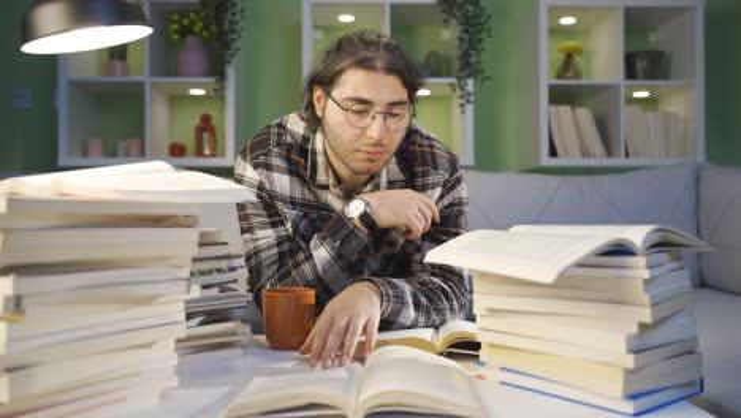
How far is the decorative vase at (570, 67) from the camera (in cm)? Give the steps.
Edge pixels: (568, 52), (568, 79)
Real span ≈ 12.1 cm
Apparent span = 79 − 52 = 27 px
Focal length ≈ 700 px
Distance = focal length × real span ÷ apparent span = 700 × 12.1 ÷ 27 = 313.7 cm
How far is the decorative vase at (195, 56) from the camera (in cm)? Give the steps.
Edge pixels: (193, 35), (193, 77)
Real span ≈ 17.5 cm
Apparent span = 77 − 35 = 42 px
Distance = focal length × real span ÷ apparent span = 700 × 17.5 ÷ 42 = 291.7 cm
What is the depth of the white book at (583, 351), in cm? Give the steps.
Edge pixels: (479, 340), (697, 348)
Real span ≈ 22.9 cm
Apparent span = √((697 − 479)² + (348 − 340)²) = 218 px
Distance = focal length × real span ÷ apparent span = 700 × 22.9 ÷ 218 = 73.5 cm
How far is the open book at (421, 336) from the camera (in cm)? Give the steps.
Edge pixels: (376, 346), (477, 329)
Real span ≈ 14.2 cm
Apparent span = √((477 − 376)² + (346 − 329)²) = 102 px
Distance = focal length × real span ÷ apparent span = 700 × 14.2 ÷ 102 = 97.5 cm
